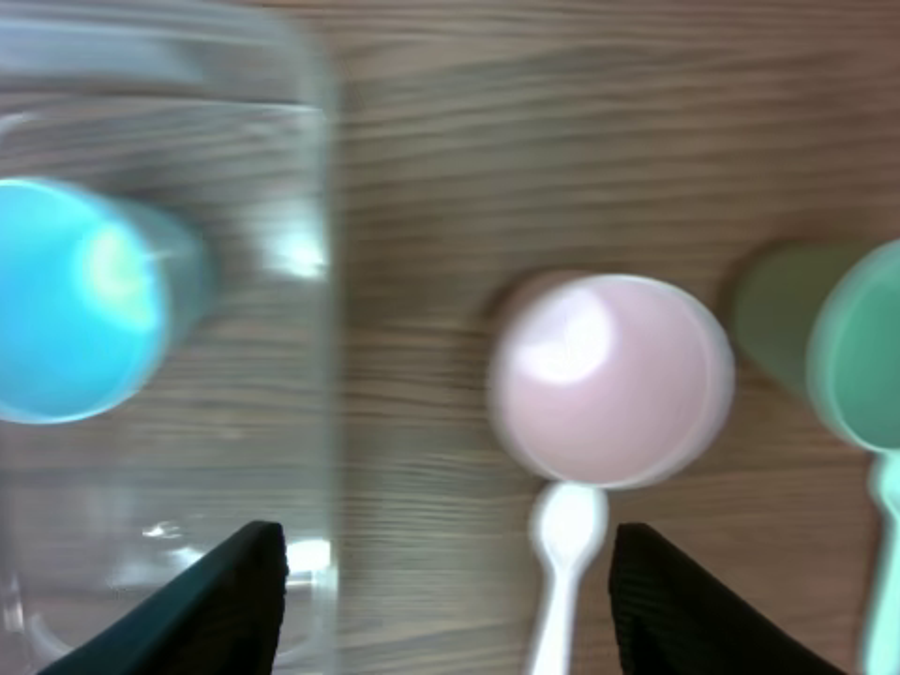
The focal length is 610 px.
(1) Seen by the camera, which item is not farther left, the pale pink cup located at (612,381) or the green spoon located at (893,544)?
Solution: the green spoon
(2) If this photo were mirrored left-to-right, would the pale pink cup located at (612,381) then appear to the right of the green spoon located at (893,544)?
Solution: yes
